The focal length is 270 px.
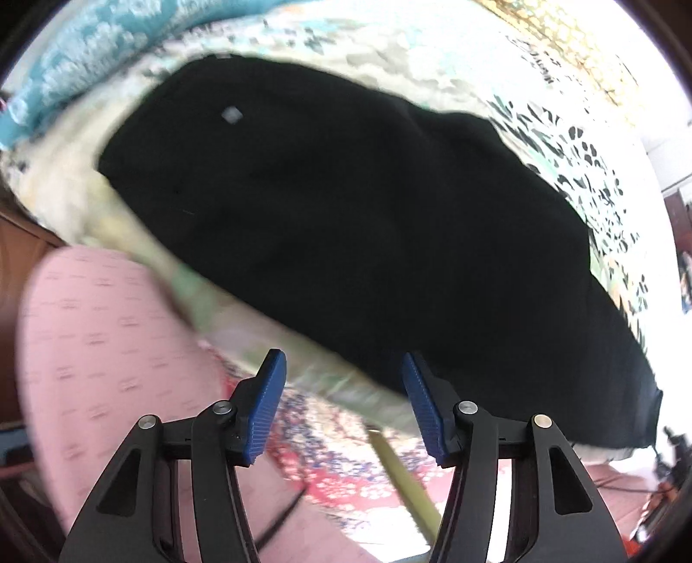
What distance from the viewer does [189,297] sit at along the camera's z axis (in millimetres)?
146

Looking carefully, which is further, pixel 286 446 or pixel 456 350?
pixel 286 446

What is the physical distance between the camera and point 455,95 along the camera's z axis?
243 mm

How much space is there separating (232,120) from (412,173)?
0.143 m

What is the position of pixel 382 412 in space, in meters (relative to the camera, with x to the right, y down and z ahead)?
(0.026, 0.082, 0.158)

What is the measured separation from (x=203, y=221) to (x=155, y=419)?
4.81 inches

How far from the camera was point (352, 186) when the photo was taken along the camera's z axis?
0.169 m

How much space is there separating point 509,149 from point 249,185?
0.238 m

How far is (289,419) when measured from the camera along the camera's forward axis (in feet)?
1.706

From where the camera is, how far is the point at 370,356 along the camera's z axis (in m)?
0.153

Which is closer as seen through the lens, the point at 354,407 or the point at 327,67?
the point at 354,407

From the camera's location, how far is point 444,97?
9.29 inches

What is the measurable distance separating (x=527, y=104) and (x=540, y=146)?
11.0 cm

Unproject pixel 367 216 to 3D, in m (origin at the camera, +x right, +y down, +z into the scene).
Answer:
(0.016, -0.045, 0.167)

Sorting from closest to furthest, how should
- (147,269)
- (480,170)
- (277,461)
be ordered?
1. (147,269)
2. (480,170)
3. (277,461)

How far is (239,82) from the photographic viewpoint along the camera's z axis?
0.156 metres

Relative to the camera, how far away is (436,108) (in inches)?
8.89

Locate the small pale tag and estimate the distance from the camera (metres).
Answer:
[232, 115], 0.163 metres
